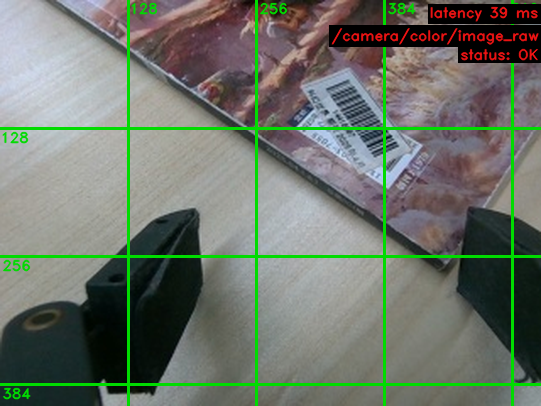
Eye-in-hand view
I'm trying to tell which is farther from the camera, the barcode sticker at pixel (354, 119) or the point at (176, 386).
the barcode sticker at pixel (354, 119)

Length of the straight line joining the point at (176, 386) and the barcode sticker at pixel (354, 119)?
9.7 cm

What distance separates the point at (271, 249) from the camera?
11.2 cm

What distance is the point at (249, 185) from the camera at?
12.2 cm

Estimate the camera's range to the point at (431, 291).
10.2 cm

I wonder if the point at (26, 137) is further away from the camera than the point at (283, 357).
yes

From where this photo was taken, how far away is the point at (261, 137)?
12.3 cm

